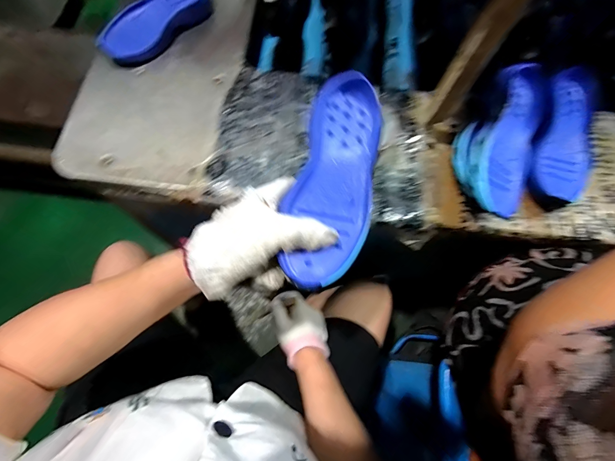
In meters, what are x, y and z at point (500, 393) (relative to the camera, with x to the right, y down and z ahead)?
(0.146, 0.123, 0.234)

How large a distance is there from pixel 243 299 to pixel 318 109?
787mm

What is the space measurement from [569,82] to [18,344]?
2.343ft

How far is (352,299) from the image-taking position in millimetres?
571

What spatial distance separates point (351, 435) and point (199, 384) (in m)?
0.197

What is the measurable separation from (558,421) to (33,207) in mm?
1406

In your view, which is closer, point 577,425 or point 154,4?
point 577,425

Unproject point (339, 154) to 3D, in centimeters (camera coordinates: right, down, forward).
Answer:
(3.1, -7.3, 29.7)

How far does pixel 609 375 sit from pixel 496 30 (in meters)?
0.306

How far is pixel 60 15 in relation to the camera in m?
1.285

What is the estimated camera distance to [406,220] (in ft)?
1.395

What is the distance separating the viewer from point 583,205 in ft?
1.462

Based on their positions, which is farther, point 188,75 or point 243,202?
point 188,75

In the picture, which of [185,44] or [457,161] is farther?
[185,44]

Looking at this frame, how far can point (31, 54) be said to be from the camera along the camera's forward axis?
2.530 feet

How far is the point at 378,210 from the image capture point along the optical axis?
426 mm

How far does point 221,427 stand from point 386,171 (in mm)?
366

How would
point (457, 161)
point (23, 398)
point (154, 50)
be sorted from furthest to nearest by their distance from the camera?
point (154, 50), point (457, 161), point (23, 398)

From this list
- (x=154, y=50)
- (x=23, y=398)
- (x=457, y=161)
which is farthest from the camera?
(x=154, y=50)

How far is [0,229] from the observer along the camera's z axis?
3.458 ft

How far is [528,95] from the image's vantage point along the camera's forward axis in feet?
1.349

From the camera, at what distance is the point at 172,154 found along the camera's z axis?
0.442 m

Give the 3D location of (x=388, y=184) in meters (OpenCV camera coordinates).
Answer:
(0.116, -0.066, 0.443)
